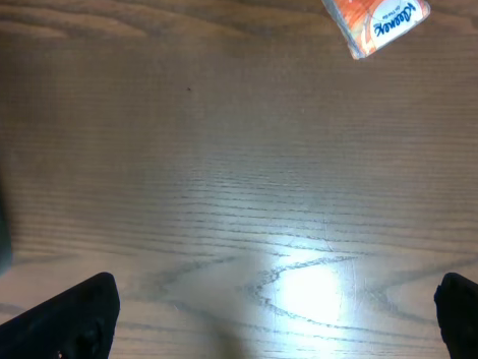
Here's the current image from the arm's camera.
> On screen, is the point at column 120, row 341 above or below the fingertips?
below
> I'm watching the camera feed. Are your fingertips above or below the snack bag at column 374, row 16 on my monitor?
below
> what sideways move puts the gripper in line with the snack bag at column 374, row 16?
right: 6.6 cm
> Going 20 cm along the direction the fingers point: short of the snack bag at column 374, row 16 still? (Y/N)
N
